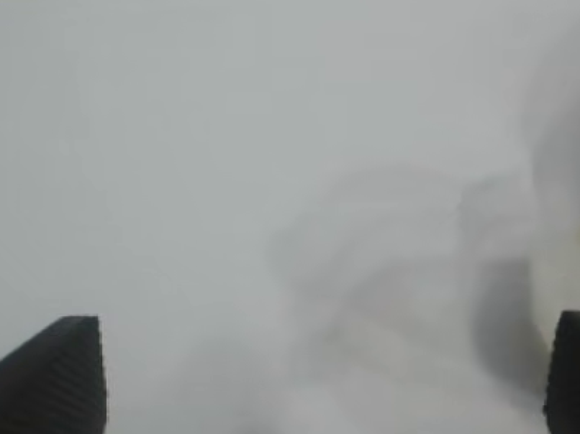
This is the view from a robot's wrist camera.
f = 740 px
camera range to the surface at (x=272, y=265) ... 27.7 centimetres
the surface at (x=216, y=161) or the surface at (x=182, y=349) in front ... the surface at (x=182, y=349)
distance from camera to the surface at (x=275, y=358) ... 25.1 centimetres
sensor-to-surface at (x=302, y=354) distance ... 25.0 centimetres
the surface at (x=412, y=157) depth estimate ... 30.3 centimetres
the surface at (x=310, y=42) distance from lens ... 36.7 centimetres
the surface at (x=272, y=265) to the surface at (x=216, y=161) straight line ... 6.4 centimetres
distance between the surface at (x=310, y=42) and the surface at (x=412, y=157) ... 9.8 centimetres
